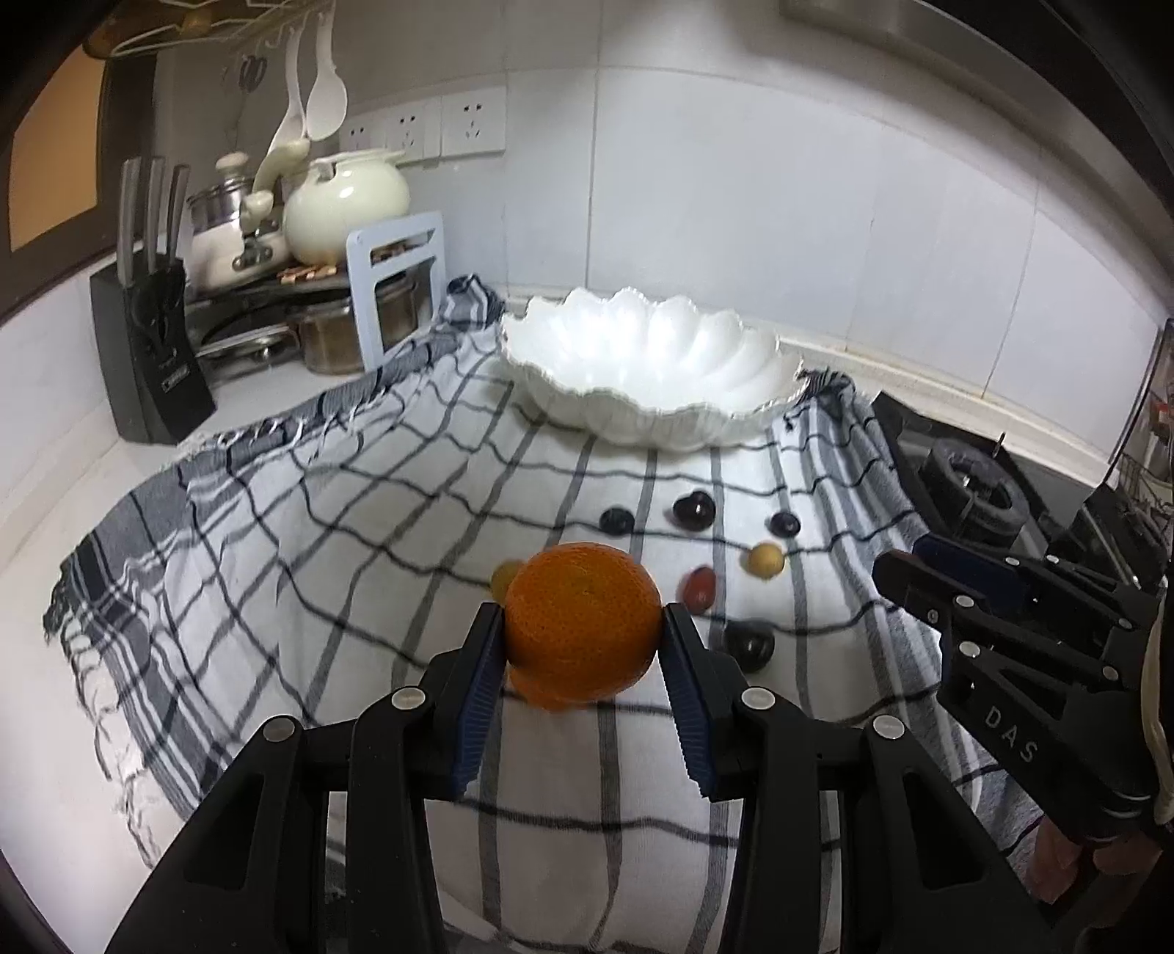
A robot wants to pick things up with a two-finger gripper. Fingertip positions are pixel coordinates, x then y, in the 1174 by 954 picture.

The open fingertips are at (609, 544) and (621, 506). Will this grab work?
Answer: Yes

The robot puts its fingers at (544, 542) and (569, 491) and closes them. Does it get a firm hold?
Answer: No

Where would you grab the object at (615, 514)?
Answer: [[604, 552], [624, 499]]

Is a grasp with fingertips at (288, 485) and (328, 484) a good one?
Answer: Yes

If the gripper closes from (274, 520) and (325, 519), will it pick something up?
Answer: No

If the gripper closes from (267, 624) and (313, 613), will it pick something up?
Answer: No

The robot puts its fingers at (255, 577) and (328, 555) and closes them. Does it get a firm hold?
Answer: Yes

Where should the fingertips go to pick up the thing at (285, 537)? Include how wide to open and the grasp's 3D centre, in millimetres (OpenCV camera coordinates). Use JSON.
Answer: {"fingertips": [[269, 571], [311, 559]], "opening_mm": 32, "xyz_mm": [-188, 44, 246]}

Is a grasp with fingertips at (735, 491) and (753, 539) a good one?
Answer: No

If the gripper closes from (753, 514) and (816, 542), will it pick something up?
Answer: Yes

